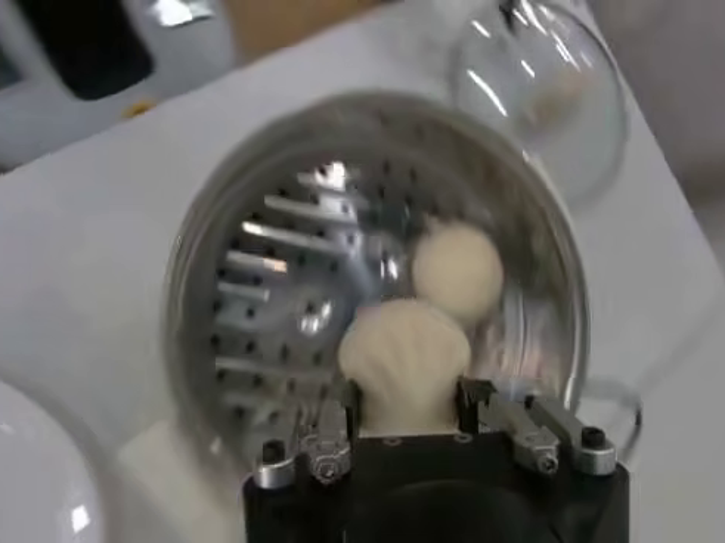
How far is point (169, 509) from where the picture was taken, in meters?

about 0.460 meters

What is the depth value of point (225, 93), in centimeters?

about 50.8 centimeters

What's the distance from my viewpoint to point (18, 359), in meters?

about 0.429 meters

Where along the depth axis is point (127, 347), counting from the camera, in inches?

about 18.1 inches

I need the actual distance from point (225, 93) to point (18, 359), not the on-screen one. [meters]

about 0.312 meters

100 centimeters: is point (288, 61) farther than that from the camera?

no

